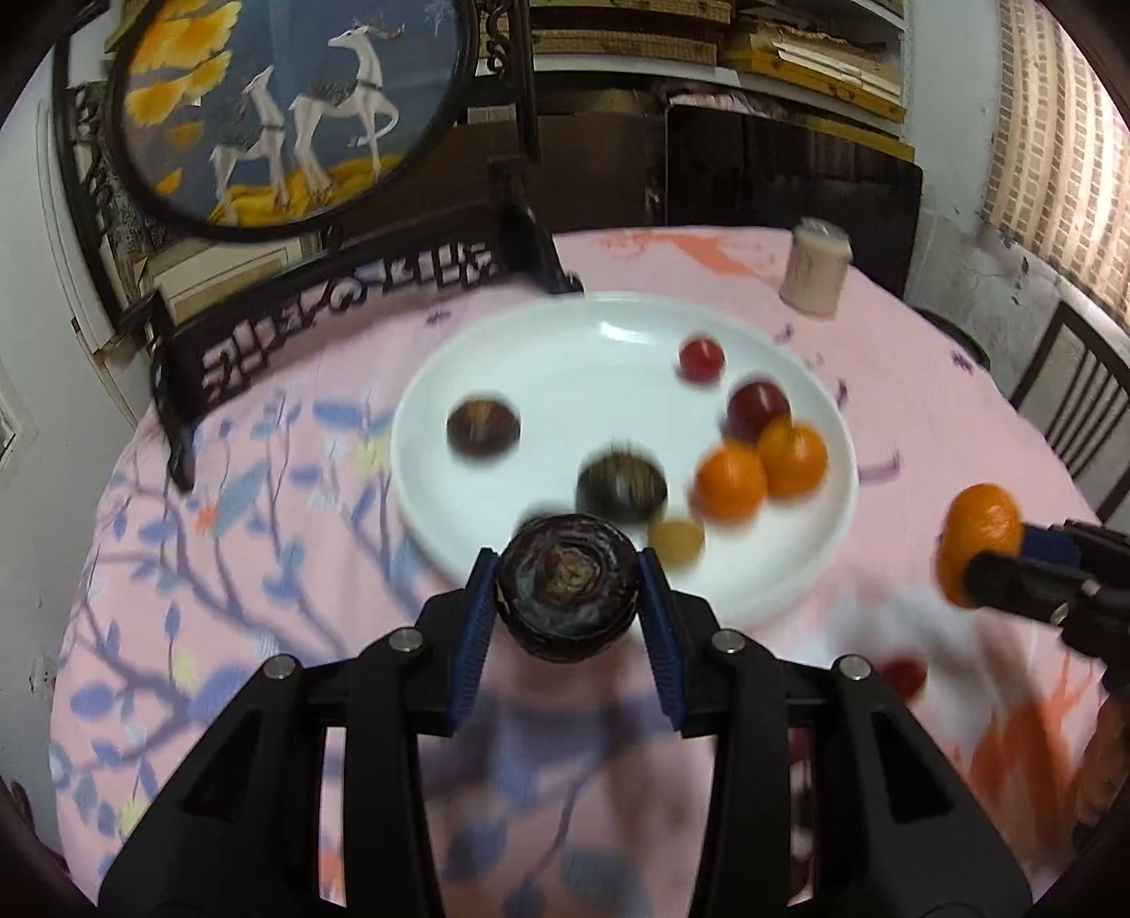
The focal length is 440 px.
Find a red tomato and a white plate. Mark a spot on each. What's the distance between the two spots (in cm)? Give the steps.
Red tomato: at (700, 358), depth ≈ 26.9 cm
White plate: at (586, 374), depth ≈ 29.1 cm
Difference in the image plane ≈ 7.4 cm
Depth difference = 29.1 - 26.9 = 2.2 cm
Distance = sqrt(difference in the image plane^2 + depth difference^2) = sqrt(7.4^2 + 2.2^2) = 7.7 cm
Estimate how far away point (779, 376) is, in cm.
26.2
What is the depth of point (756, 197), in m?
1.887
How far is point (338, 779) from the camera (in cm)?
12.2
